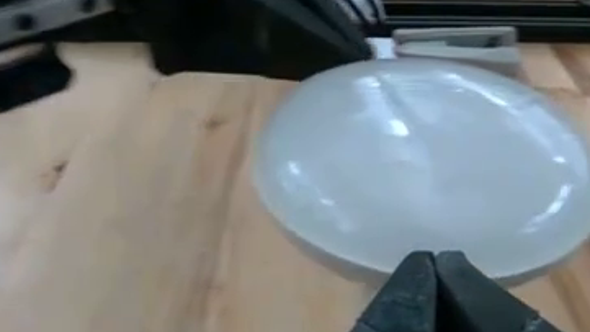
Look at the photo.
[request] What's the camera depth reading for point [175, 100]? A rough figure will do.
[reply] The camera is 49 centimetres from point [175, 100].
[request] Please report the distance between the lens and point [335, 115]. A rough figure will do.
[reply] I'd say 15 centimetres.
[request] Check: point [232, 36] nearer than 8 centimetres to camera? (Y/N)
[reply] N
[request] Estimate, in the real 3D scene, the distance from point [175, 100] to point [232, 36]. A rough figure will do.
[reply] Somewhere around 30 centimetres.
[request] Say the depth of point [571, 46]. A rough figure will do.
[reply] Point [571, 46] sits about 54 centimetres away.
[request] Which would the camera see as farther away: point [128, 323] or point [92, 53]?
[reply] The farther one is point [92, 53].
[request] Kindly provide the distance between point [128, 323] and point [92, 53]. A rough figure will do.
[reply] I'd say 34 centimetres.
[request] Looking at this photo, what's the depth of point [504, 156]? A rough figure will do.
[reply] That's 13 centimetres.
